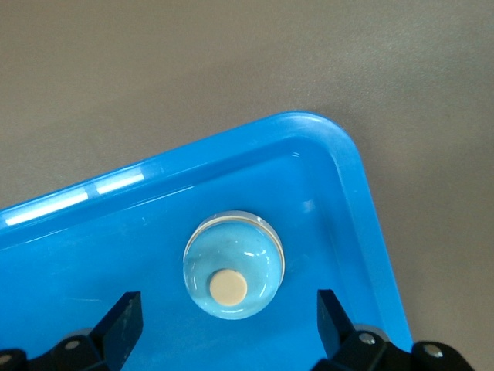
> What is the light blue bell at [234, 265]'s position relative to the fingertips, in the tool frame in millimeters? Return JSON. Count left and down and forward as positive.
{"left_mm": -3, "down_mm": -18, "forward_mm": -1}
